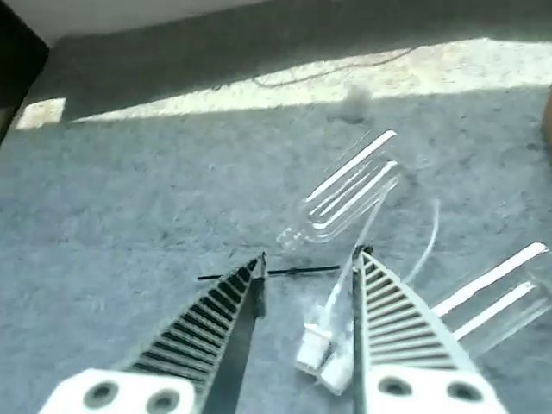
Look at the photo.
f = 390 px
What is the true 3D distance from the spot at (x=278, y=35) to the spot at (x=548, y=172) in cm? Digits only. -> 27
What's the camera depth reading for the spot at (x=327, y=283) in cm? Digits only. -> 27
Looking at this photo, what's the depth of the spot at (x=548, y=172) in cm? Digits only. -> 26
